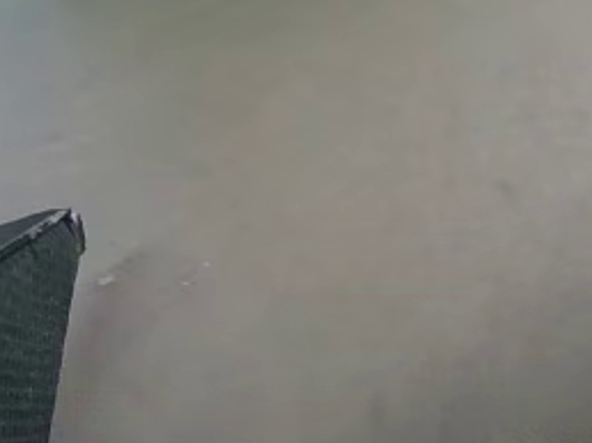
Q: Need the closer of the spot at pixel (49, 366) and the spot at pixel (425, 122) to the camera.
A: the spot at pixel (49, 366)
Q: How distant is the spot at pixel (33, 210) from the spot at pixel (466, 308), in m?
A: 0.058 m
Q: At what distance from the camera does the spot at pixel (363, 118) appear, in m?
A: 0.134 m
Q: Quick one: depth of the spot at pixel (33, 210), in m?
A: 0.121 m
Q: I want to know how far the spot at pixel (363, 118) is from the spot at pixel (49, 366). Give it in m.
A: 0.062 m
